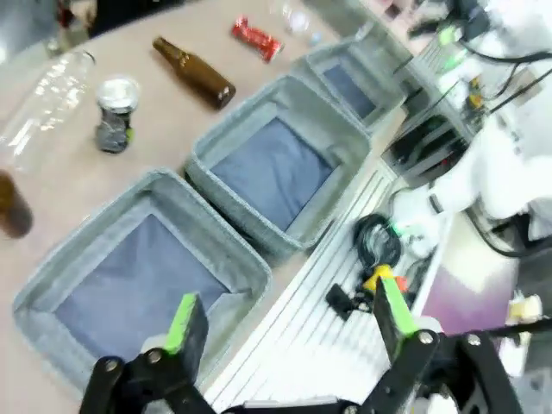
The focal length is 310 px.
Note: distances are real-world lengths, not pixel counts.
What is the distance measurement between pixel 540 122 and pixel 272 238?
2995 mm

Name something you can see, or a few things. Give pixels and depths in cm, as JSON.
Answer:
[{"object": "red can", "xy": [256, 39], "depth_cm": 63.4}]

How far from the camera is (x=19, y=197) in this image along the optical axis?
28.2 cm

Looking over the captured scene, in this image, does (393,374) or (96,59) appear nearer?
(393,374)

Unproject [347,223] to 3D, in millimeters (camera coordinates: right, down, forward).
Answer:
(186, 32, 809)

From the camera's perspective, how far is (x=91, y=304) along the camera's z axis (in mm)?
349

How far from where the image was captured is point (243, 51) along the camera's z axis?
644 millimetres

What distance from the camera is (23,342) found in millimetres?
282

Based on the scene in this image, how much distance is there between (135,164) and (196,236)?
15.0cm

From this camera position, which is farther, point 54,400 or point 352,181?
point 352,181

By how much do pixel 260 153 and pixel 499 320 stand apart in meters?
0.921

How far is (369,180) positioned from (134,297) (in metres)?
0.742

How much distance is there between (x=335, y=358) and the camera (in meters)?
0.655

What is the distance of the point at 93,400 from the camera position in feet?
0.227

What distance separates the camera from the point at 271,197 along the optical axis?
1.775ft

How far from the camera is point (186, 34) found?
585mm

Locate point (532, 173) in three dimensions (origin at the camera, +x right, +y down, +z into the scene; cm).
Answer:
(53.9, -8.0, 49.7)

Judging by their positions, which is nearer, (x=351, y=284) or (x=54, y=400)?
(x=54, y=400)
